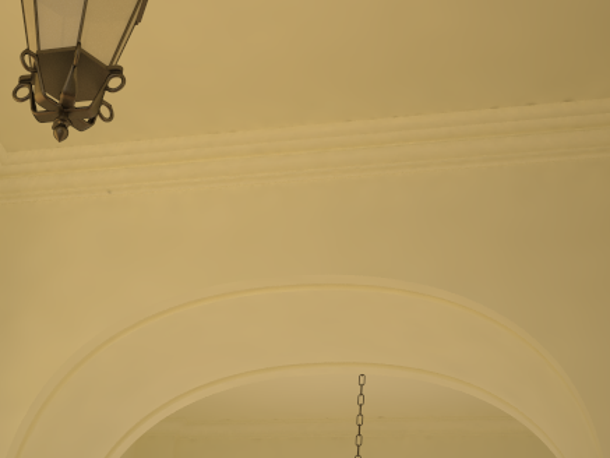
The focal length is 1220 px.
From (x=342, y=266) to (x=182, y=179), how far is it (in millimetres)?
1283

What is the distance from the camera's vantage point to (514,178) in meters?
7.80

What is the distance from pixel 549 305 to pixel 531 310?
4.1 inches

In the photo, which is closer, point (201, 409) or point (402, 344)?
point (402, 344)

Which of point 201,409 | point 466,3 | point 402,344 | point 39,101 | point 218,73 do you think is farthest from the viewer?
point 201,409

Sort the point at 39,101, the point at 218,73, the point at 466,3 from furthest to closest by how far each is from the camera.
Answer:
the point at 218,73
the point at 466,3
the point at 39,101

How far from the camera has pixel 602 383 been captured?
6.97m

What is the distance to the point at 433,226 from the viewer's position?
7.72 meters

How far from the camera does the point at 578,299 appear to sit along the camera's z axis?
7.28 meters

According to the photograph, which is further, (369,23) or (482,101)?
(482,101)

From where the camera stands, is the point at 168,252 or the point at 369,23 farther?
the point at 168,252

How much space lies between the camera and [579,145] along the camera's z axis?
775 centimetres

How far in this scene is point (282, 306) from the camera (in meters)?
8.05

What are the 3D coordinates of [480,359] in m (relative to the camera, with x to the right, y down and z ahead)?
(1.12, 0.84, 8.02)

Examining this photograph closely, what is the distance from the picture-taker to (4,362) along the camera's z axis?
7.76m

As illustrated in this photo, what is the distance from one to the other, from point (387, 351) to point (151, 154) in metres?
2.07

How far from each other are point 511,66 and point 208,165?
196 cm

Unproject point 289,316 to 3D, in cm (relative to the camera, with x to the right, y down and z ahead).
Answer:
(-10, 57, 815)

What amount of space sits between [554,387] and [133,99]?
3.13m

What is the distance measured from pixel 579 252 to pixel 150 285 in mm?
2611

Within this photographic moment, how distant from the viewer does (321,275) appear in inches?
303

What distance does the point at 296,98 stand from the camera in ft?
25.7

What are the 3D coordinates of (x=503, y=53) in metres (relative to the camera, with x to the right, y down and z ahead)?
(1.10, -0.96, 7.44)
